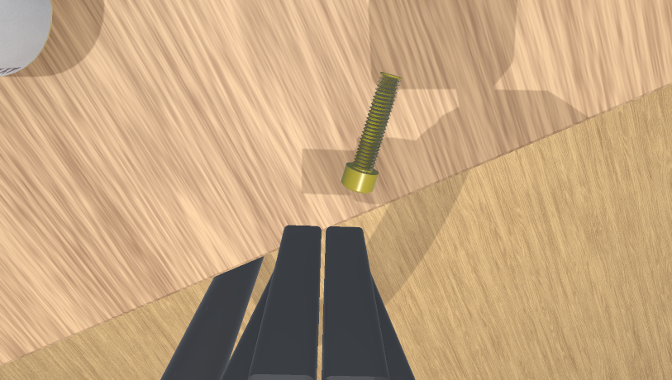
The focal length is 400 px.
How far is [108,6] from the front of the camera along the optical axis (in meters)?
0.165

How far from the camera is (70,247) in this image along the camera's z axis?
20.2cm

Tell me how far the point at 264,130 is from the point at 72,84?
3.41 inches

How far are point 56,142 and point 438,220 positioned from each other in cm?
92.1

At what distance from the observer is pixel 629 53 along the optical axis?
172mm

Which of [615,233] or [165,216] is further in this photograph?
[615,233]

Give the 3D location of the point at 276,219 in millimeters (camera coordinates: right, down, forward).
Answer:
(-30, 15, 198)

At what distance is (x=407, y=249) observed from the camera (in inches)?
40.94

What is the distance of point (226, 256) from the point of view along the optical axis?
0.671ft

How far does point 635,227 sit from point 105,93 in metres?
1.217

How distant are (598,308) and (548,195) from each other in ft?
1.268

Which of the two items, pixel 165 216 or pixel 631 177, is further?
pixel 631 177

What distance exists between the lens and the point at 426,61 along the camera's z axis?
0.173m

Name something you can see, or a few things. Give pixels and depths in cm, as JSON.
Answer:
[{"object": "bolt", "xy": [371, 139], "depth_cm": 17.1}]

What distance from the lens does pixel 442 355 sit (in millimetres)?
1156

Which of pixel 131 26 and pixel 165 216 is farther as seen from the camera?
pixel 165 216

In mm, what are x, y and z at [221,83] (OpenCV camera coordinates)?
(-51, -47, 175)

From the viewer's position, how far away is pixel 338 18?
0.167 meters
